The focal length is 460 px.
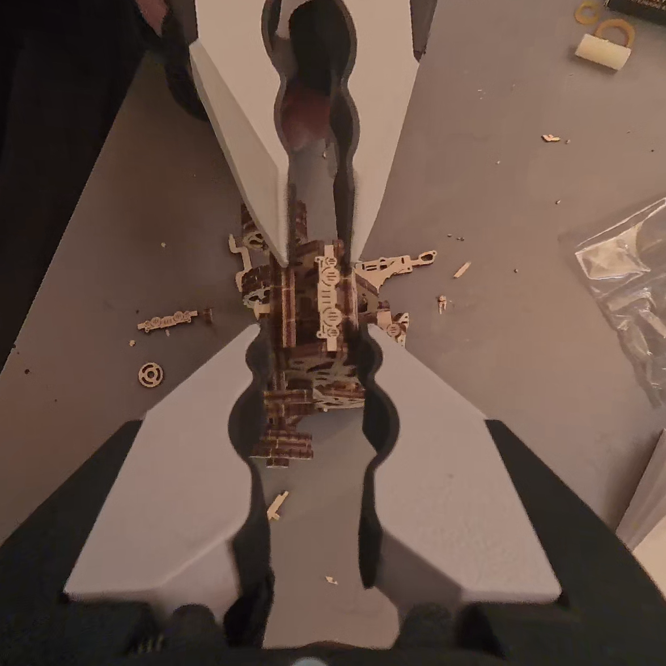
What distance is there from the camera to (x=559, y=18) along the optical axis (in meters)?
0.28

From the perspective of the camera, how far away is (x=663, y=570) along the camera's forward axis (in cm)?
19.3

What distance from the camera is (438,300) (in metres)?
0.24

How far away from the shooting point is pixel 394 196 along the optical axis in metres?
0.26

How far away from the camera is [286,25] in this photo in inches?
7.09

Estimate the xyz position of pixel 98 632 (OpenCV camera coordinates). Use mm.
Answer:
(-30, 38, 53)

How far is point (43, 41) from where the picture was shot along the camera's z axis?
28.0 centimetres

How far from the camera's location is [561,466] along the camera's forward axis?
0.22 m

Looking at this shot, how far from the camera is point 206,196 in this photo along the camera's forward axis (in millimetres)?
259

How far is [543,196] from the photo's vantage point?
25.4cm

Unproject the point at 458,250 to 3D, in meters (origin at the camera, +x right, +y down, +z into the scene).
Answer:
(0.066, -0.041, 0.248)
